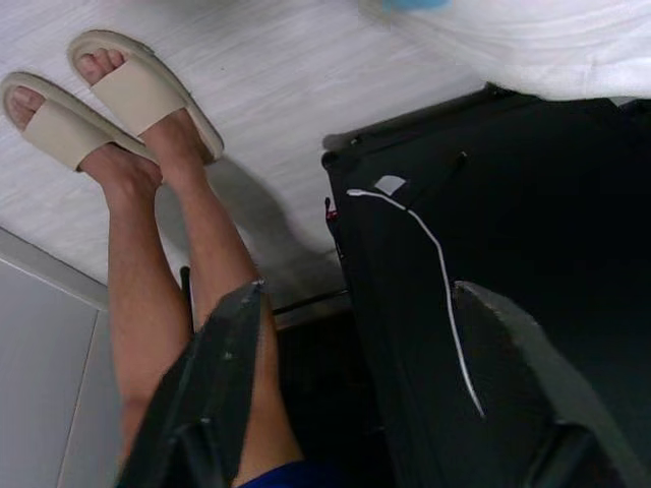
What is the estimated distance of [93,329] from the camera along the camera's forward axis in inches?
37.29

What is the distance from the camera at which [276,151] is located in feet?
2.612

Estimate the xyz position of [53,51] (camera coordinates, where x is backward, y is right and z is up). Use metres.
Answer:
(-0.604, -0.403, 0.277)

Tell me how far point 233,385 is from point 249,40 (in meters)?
0.654

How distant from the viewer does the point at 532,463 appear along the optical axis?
0.073m

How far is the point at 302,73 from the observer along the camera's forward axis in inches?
26.88

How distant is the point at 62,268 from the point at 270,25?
0.734m

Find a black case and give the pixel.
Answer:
(509, 254)

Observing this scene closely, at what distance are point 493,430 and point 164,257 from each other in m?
0.663

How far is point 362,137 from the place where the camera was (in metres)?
0.775

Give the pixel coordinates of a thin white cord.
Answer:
(445, 276)

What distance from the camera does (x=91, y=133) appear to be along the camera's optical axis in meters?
0.673

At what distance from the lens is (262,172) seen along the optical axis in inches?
32.67

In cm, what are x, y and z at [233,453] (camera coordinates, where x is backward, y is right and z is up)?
(-7.8, -1.8, -4.2)

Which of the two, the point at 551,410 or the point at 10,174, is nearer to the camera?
the point at 551,410

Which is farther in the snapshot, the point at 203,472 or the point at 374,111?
the point at 374,111

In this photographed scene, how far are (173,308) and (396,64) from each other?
0.537m

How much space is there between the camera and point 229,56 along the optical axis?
64.7 cm
